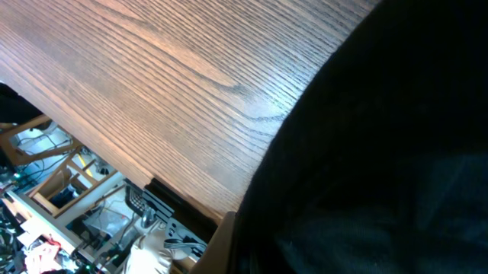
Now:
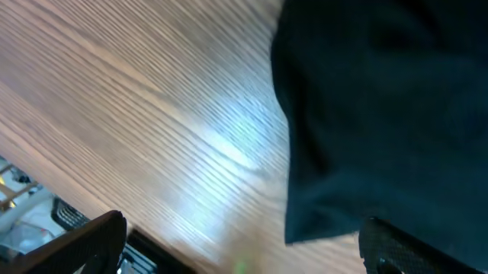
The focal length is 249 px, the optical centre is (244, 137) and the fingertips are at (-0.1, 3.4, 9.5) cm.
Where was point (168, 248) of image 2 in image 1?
[183, 195]
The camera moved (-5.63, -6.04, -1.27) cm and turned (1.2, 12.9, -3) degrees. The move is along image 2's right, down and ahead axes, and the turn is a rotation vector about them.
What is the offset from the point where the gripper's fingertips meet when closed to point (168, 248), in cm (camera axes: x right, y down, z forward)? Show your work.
Same point in image 1: (183, 195)
Lens distortion: small
Corrected for the turn = (183, 195) rotated by (-1.2, -12.9, 3) degrees = (115, 201)
Disparity in x = 115 − 168 = -53 px
Pixels from centre = 115 − 244 = -129 px
Depth = (focal length × move right − pixels from centre × move ahead) ÷ disparity = (249 × (-5.63) − (-129) × (-1.27)) ÷ (-53) = (-1401.87 − 163.83) ÷ (-53) = -1565.7 ÷ (-53) = 29.5 cm
Right of the camera ≈ -9.1 cm
Down from the camera ≈ 13.3 cm
From the fingertips = (right, down, depth) − fingertips = (-9.1, 13.3, 29.5) − (-0.1, 3.4, 9.5) = (-9.0, 9.9, 20.0) cm
If I closed now, would that point be between the fingertips? no
